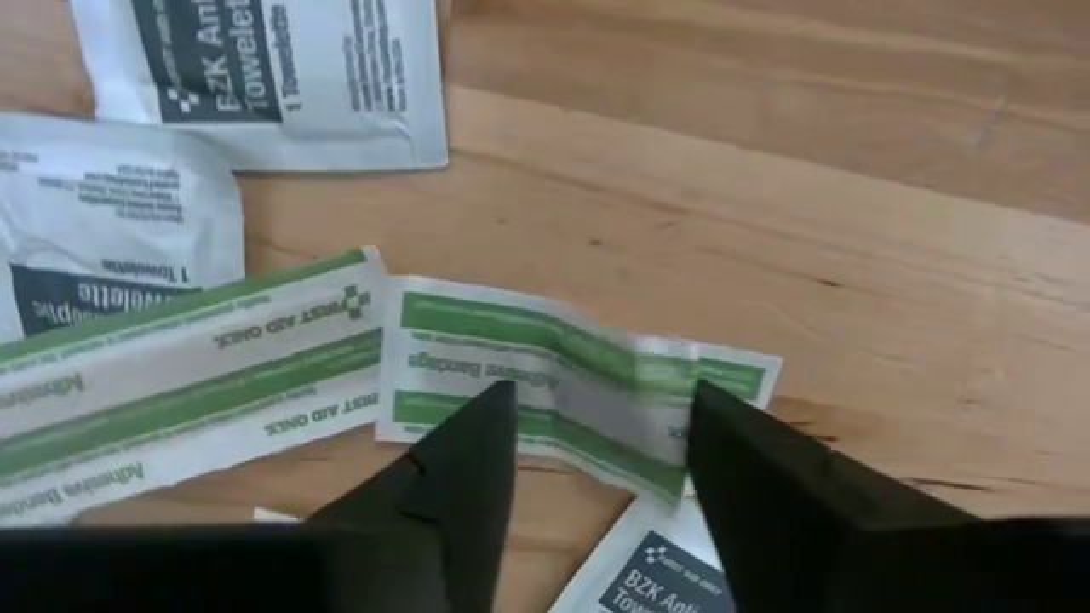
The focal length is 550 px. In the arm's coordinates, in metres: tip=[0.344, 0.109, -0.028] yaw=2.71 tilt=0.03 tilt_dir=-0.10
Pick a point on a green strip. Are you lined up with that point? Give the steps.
Green strip: pixel (12, 355)
Going straight down, the gripper lands at: (608, 402)
Error right in the picture ≈ -0.099 m
Error up in the picture ≈ 0.017 m
Picture right, in the arm's axes = (cos(yaw), sin(yaw)) = (cos(2.71), sin(2.71)) = (-0.908, 0.418)
Picture up, in the arm's axes = (-sin(yaw), cos(yaw)) = (-0.418, -0.908)
Move = error right · picture right + error up · picture up = -0.099 · (-0.908, 0.418) + 0.017 · (-0.418, -0.908) = (0.083, -0.057) m
Goal = tip + move = (0.344, 0.109) + (0.083, -0.057) = (0.427, 0.052) m
Length of the move = √(0.083² + (-0.057)²) = 0.101 m
Lined up (within 0.02 m)? 0.101 ≥ 0.02, so no
